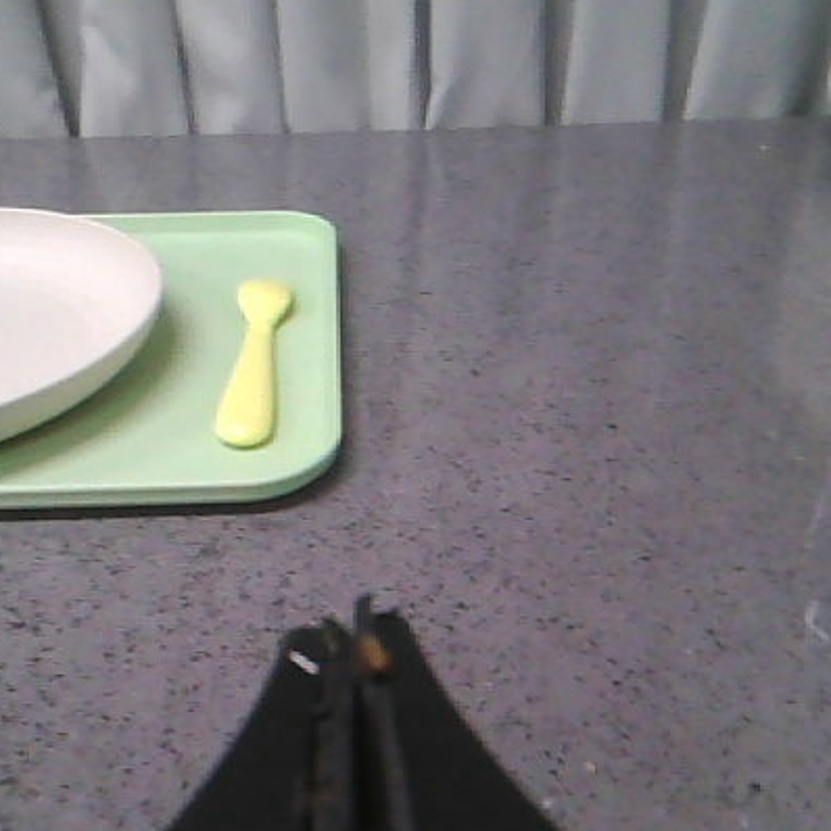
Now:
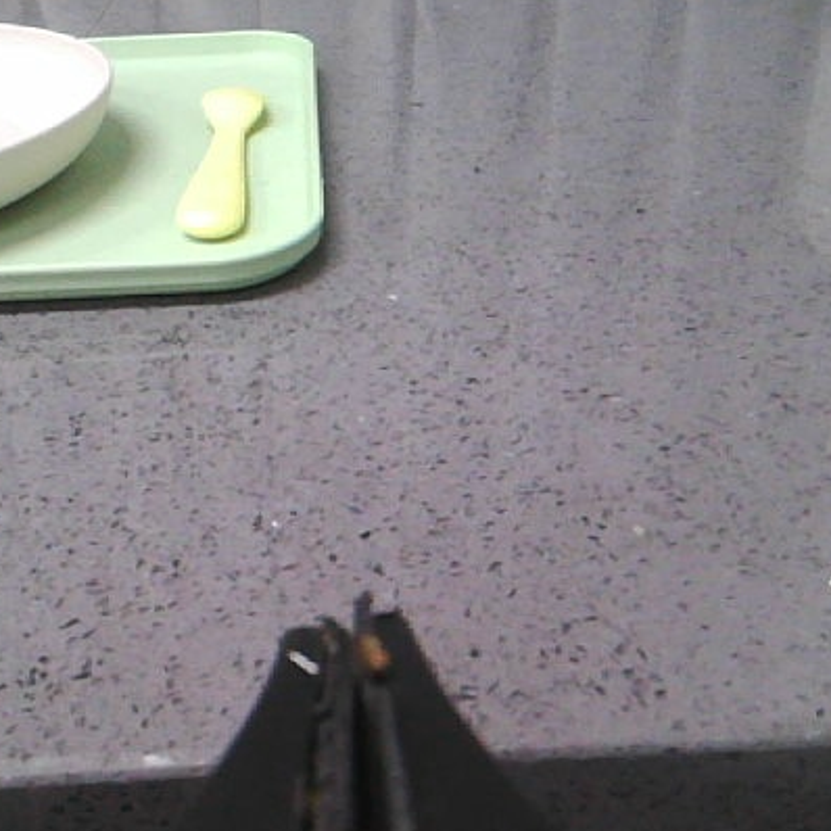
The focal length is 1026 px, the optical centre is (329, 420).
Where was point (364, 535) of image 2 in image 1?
hidden
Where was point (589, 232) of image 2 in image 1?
[568, 448]
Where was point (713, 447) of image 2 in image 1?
[656, 686]
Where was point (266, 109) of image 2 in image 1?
[292, 300]
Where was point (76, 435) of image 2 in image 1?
[130, 651]
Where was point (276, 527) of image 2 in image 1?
hidden
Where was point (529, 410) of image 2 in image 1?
[507, 640]
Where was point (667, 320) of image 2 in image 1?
[626, 548]
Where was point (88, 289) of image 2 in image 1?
[139, 501]
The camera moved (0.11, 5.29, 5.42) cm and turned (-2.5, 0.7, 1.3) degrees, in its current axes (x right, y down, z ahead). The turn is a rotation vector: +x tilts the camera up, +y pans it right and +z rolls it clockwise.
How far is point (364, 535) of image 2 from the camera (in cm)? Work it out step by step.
In image 1: hidden, so can't triangulate
Estimated depth ≈ 21.7 cm
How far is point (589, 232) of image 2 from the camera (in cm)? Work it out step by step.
In image 1: (568, 448)
Lens distortion: small
Corrected for the turn = (568, 448) rotated by (2.5, -0.7, -1.3) degrees = (555, 398)
Parallax in y = 398 - 232 = 166 px
Pixels from centre = 398 - 420 = -22 px
Depth = (focal length * move down - pixels from centre * move ahead) / parallax = (1026 * 5.29 - (-22) * 5.42) / 166 = (5427.54 - (-119.24)) / 166 = 5546.78 / 166 = 33.4 cm
